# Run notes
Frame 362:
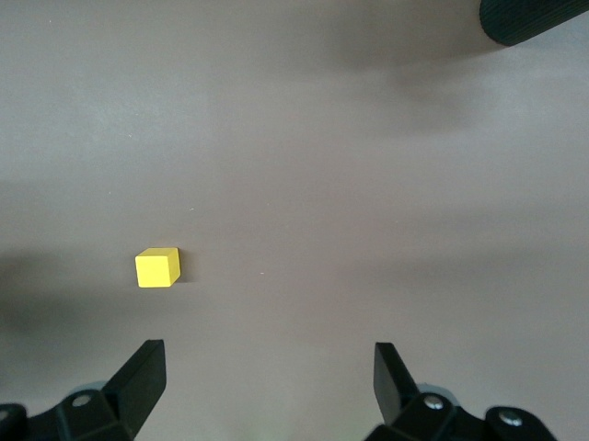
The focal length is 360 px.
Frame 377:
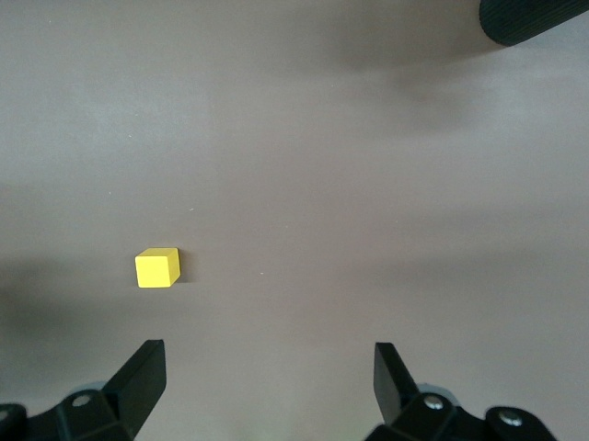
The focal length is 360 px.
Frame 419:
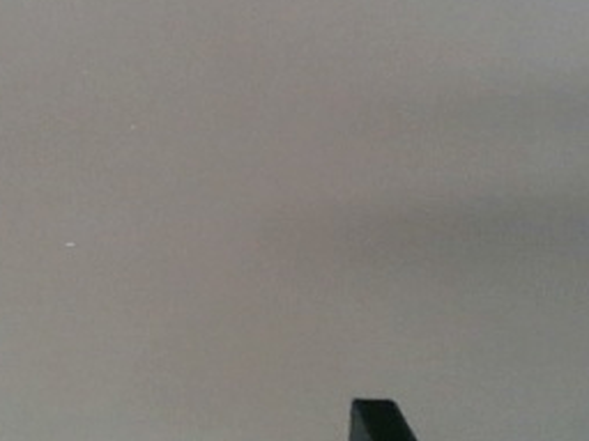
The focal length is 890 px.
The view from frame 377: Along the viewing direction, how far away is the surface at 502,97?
52.4 cm
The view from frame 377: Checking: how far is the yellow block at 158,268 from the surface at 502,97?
57.2 cm
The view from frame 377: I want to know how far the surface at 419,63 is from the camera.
51.6 cm
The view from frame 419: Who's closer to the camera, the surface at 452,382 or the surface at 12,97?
The surface at 12,97
